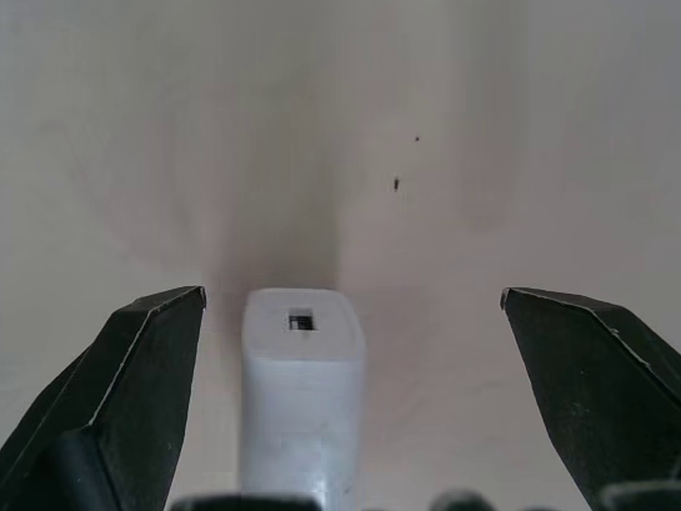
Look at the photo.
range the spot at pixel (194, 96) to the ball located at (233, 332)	no ball in view
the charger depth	9.5 cm
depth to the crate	not in the image
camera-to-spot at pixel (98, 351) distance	6.7 cm
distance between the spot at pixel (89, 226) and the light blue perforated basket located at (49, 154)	can't see any light blue perforated basket
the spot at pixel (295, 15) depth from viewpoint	10.7 cm
